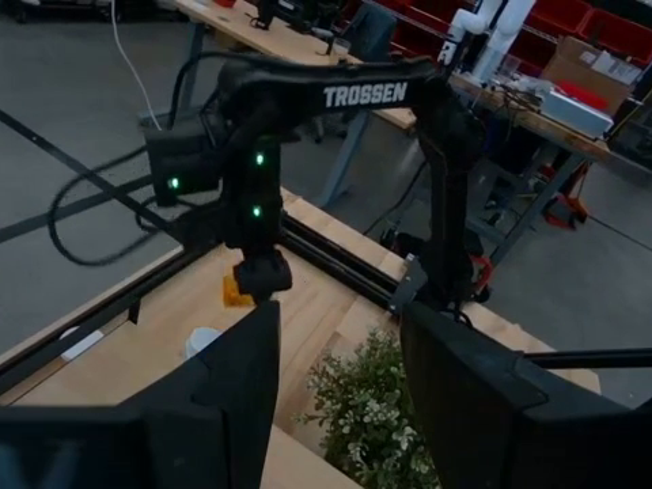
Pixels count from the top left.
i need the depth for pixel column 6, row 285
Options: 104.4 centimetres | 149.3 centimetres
149.3 centimetres
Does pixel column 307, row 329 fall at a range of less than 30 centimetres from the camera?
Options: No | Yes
No
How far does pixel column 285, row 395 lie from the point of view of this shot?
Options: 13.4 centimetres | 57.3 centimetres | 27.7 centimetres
57.3 centimetres
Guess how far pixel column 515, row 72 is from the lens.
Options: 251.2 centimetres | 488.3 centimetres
251.2 centimetres
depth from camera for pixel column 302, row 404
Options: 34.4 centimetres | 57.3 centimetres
57.3 centimetres
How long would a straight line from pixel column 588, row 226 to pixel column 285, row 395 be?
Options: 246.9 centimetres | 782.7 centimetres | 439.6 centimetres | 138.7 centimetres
439.6 centimetres
